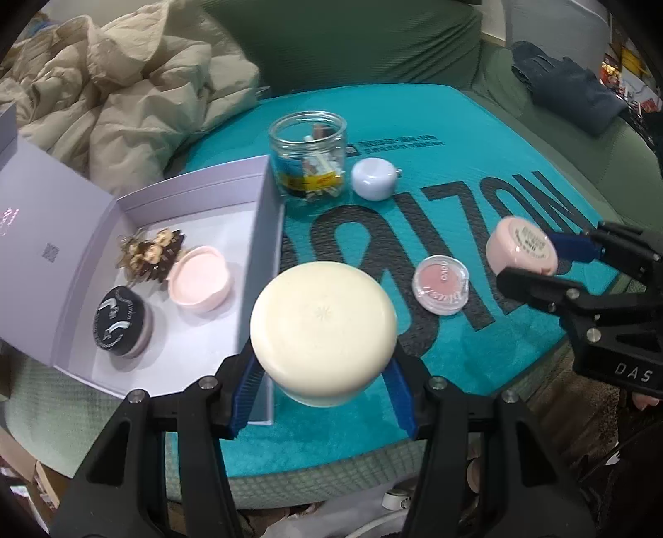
Input: Is the brown hair clip seen at (151, 255) farther from the camera than the pale blue round case seen at (374, 178), or is it the other way around?
Output: pale blue round case
Input: Is the surface at (341, 467) farther from the camera than the teal mat seen at (476, 137), or is it the other way around?
Output: teal mat seen at (476, 137)
Input: Is the cream round jar seen at (323, 331) farther from the camera than the pink dish seen at (201, 279), or is it the other way around?
Output: pink dish
